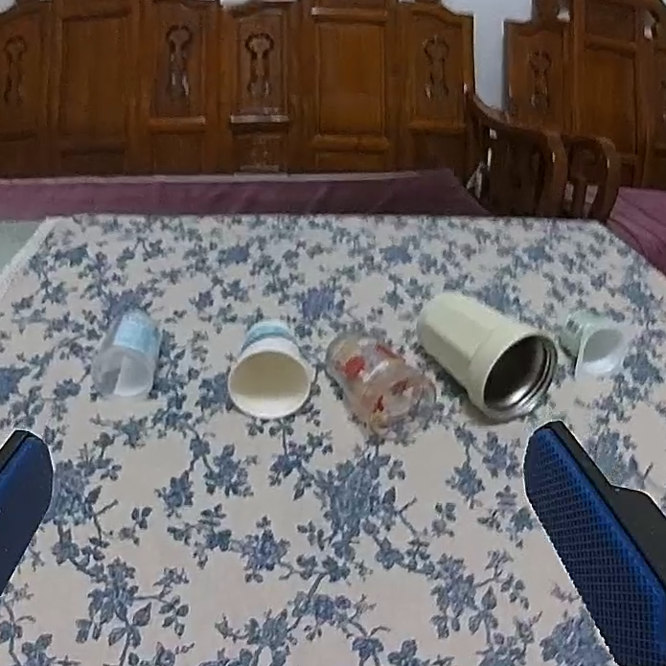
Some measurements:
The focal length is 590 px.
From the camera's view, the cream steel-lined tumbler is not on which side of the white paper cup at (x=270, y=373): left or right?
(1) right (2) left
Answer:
(2)
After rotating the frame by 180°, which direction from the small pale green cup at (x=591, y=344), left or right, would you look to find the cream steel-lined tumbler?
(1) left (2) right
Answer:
(2)
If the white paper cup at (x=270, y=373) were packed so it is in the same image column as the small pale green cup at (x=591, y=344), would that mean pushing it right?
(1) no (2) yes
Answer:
(2)
